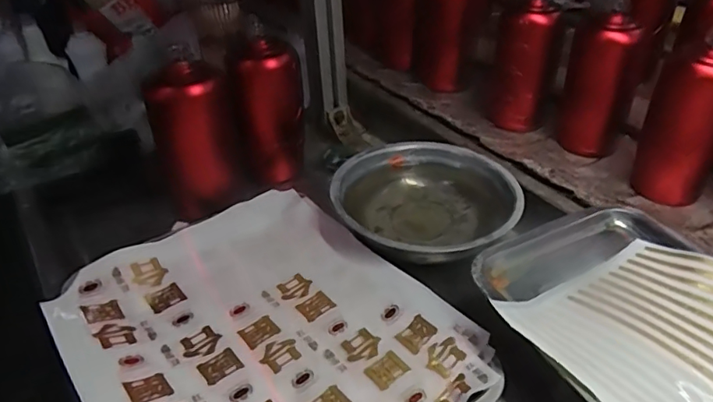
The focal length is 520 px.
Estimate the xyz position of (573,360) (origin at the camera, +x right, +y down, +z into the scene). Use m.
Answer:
(0.160, 0.117, 0.374)

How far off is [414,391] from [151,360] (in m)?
0.22

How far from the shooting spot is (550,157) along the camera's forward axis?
0.66m

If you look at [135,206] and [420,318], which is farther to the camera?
[135,206]

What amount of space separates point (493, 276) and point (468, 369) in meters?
0.09

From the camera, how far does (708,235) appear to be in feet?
1.72

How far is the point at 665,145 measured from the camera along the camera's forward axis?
551 mm

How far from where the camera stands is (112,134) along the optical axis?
71.7cm

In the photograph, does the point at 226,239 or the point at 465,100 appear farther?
the point at 465,100

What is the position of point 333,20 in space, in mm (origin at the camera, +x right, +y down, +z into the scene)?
(-30, -245, 708)

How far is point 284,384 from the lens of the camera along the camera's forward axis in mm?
428

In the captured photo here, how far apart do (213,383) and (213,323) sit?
0.206ft

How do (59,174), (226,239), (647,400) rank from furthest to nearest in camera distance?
(59,174) > (226,239) > (647,400)

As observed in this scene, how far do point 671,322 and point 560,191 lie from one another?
0.702 ft

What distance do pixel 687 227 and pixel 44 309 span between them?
621 mm

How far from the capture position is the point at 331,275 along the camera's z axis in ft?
1.73

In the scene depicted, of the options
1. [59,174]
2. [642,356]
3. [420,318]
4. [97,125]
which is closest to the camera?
[642,356]

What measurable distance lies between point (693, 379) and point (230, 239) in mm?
445

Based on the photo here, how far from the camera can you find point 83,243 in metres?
0.62

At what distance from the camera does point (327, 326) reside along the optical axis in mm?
472

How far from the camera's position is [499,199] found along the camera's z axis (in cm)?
57.0

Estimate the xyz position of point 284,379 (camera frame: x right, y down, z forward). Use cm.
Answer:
(-5.8, 14.5, 43.2)
